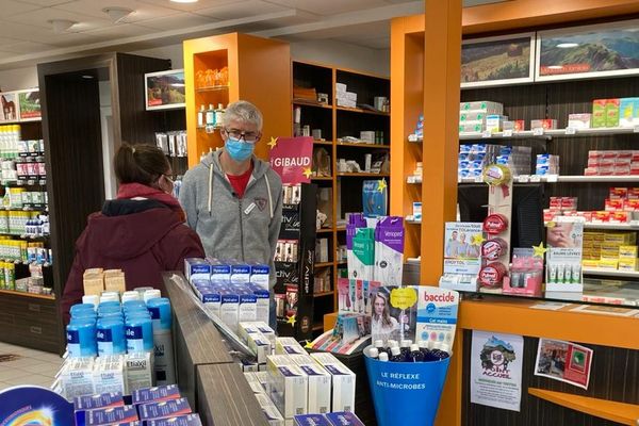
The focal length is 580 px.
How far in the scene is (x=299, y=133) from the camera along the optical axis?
6.41 m

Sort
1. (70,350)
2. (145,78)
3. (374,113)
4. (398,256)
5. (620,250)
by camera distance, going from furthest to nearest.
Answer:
(374,113), (145,78), (620,250), (398,256), (70,350)

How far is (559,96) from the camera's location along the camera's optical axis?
17.2ft

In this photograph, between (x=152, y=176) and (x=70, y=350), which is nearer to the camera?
(x=70, y=350)

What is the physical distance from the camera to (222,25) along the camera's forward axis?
605 centimetres

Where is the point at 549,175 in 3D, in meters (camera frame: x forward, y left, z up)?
(4.81, -1.92, 0.32)

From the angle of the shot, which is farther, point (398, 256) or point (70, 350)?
point (398, 256)

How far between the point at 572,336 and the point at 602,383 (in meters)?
0.22

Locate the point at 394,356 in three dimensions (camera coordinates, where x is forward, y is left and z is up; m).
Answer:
(2.19, -0.29, -0.54)

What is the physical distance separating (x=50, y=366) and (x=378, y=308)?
4986 millimetres

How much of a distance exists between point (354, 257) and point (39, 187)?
616cm

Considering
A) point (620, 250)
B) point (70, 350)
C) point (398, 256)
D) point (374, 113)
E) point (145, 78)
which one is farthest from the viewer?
point (374, 113)

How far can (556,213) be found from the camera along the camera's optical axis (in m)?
4.95

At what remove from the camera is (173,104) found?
20.2ft

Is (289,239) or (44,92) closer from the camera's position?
(289,239)

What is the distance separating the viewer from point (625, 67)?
14.9 feet

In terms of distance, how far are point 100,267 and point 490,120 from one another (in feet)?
12.5

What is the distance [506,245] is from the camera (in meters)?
2.52

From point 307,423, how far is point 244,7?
495cm

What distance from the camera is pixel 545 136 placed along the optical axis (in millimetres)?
5027

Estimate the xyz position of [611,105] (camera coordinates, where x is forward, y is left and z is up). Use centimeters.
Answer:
(459, -233, 85)

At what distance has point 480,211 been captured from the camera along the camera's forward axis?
2.85 metres

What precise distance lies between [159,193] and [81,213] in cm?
485
